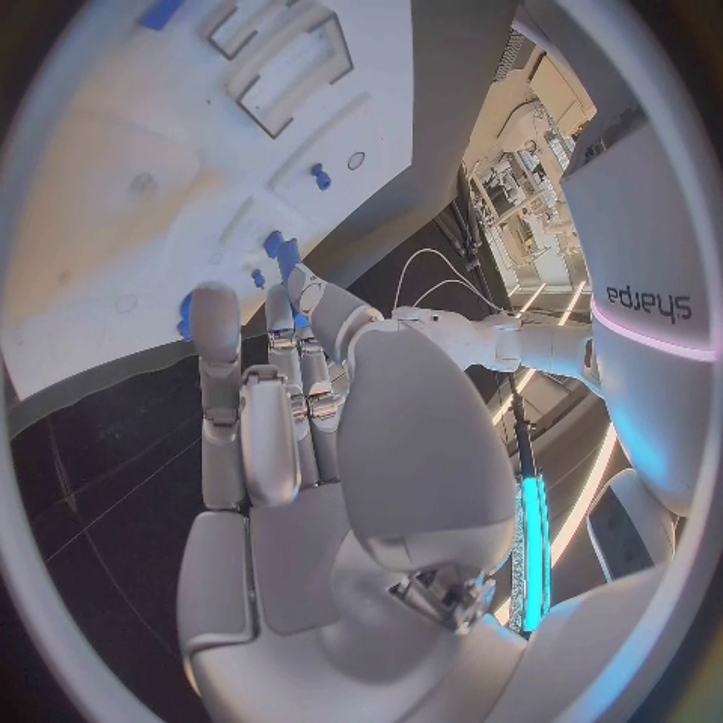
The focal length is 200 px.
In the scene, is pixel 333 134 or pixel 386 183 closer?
pixel 333 134

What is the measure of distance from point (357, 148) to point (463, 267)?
2.142ft

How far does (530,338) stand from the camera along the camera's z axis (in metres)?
0.37

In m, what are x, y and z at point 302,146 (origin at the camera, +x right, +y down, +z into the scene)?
(-0.044, -0.144, 0.132)

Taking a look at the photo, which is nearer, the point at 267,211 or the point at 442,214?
the point at 267,211

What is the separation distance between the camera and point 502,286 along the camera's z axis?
48.05 inches

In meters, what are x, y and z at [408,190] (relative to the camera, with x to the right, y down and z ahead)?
(0.107, -0.265, 0.335)

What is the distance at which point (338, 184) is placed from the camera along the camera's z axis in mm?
206

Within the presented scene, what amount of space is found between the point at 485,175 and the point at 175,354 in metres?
4.35

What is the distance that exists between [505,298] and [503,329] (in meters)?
1.16

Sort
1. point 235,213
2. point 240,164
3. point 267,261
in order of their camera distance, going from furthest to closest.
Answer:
point 267,261 → point 235,213 → point 240,164

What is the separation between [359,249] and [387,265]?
0.25 metres

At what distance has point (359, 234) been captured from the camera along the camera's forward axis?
15.53 inches

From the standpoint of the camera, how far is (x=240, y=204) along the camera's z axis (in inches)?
5.68

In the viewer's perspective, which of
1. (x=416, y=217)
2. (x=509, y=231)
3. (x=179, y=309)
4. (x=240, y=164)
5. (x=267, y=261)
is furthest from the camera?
(x=509, y=231)

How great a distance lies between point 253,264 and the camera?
9.23 inches

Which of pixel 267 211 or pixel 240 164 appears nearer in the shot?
pixel 240 164

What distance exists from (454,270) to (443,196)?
0.25 metres

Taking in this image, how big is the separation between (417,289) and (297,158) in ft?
2.08

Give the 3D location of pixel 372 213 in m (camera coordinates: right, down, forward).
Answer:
(0.035, -0.220, 0.342)

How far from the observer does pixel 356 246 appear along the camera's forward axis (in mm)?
441

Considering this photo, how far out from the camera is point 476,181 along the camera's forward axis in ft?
7.59

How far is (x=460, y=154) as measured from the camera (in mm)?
292
